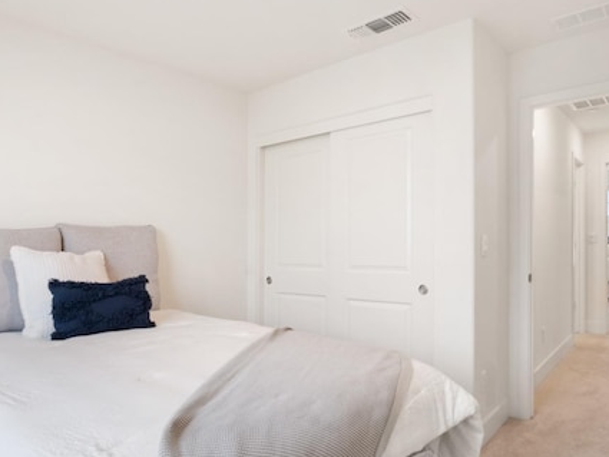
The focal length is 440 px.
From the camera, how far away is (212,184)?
3.42 meters

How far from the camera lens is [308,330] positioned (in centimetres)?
328

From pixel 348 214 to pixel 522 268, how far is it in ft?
3.86

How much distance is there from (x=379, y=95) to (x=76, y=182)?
1.94 meters

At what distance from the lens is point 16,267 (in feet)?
6.80

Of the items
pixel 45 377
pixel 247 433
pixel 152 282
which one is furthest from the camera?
pixel 152 282

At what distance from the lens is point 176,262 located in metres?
3.15

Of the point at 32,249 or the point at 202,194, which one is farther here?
the point at 202,194

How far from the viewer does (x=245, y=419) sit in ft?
3.36

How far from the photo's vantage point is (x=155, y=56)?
2.96 meters

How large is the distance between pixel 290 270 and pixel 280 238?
27 cm

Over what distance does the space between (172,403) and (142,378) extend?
0.87ft

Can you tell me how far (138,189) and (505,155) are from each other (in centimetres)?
242

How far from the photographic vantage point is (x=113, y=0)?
90.1 inches

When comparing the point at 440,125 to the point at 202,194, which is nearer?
the point at 440,125

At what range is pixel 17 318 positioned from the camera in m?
2.10

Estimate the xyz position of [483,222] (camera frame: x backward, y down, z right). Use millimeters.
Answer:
(-2516, -31, 1027)

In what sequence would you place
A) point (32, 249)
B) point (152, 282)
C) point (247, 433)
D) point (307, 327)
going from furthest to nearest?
point (307, 327)
point (152, 282)
point (32, 249)
point (247, 433)

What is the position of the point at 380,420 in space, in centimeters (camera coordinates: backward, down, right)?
(-120, 53, 21)

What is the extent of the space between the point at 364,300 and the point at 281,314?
818 mm

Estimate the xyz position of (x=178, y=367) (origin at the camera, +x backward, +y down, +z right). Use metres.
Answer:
(-1.47, 0.47, -0.42)

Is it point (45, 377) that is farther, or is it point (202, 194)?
point (202, 194)

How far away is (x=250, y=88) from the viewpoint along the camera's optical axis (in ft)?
11.7
